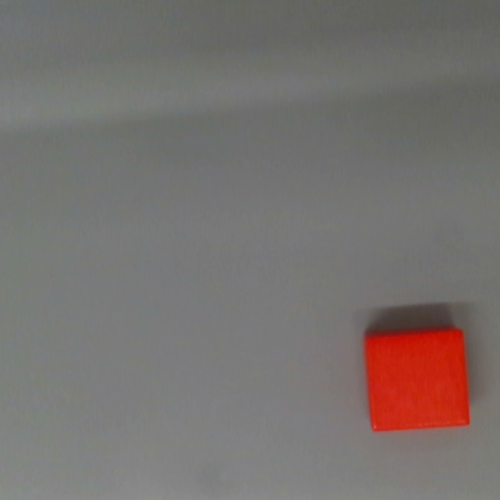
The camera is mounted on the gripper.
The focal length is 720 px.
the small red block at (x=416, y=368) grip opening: 4.4 cm
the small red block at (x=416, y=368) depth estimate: 33.2 cm
